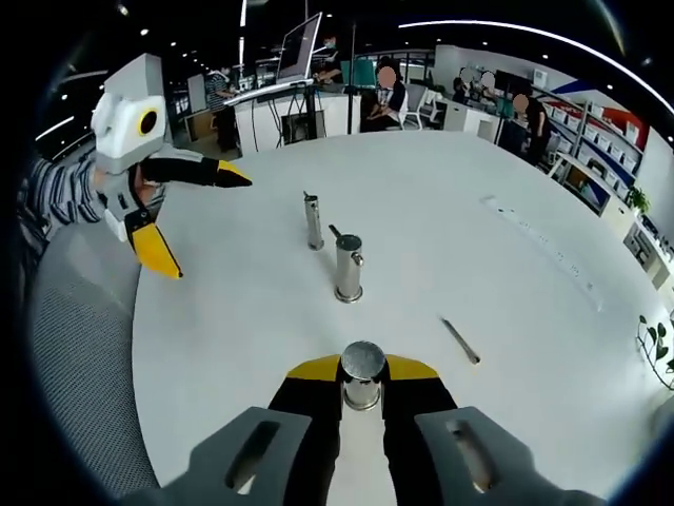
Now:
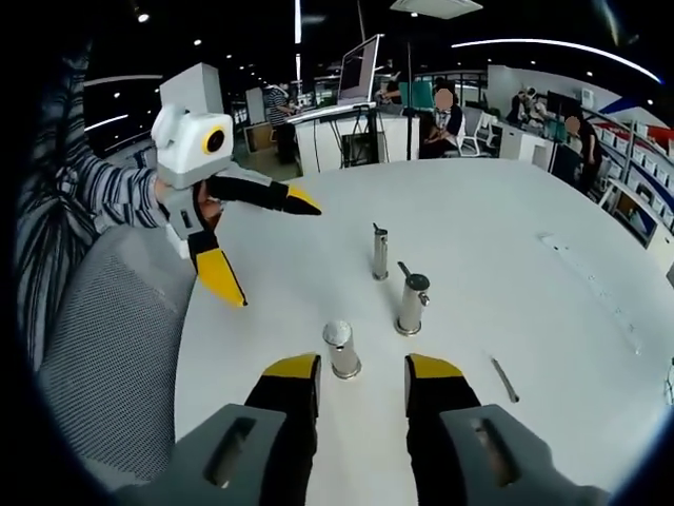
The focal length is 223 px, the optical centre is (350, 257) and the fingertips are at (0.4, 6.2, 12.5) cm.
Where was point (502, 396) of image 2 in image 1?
[460, 358]
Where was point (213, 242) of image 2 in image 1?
[148, 220]
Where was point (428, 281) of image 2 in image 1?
[359, 240]
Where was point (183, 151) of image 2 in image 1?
[119, 135]
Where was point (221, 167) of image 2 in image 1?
[155, 148]
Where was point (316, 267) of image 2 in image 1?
[252, 242]
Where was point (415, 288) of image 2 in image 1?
[347, 248]
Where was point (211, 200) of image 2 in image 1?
[147, 185]
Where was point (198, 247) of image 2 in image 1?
[134, 226]
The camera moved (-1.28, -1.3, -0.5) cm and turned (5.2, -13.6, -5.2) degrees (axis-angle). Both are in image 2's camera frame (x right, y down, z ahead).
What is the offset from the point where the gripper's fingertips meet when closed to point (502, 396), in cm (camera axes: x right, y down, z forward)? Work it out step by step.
In image 1: (460, 358)
Lens distortion: too large to triangulate
Depth by eye ≈ 13.4 cm
Right of the camera ≈ 13.4 cm
Down from the camera ≈ 12.3 cm
From the fingertips = (right, down, depth) - fingertips = (13.4, 12.3, 13.4) - (0.4, 6.2, 12.5) = (13.0, 6.1, 0.9) cm
Would closing now pinch that exact spot? no
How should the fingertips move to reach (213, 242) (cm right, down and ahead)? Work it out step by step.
In image 1: (148, 220)
Lens distortion: too large to triangulate
Depth by eye ≈ 14.5 cm
Right of the camera ≈ -10.4 cm
Down from the camera ≈ -1.1 cm
From the fingertips = (right, down, depth) - fingertips = (-10.4, -1.1, 14.5) - (0.4, 6.2, 12.5) = (-10.8, -7.3, 2.0) cm
Would closing now pinch that exact spot? no
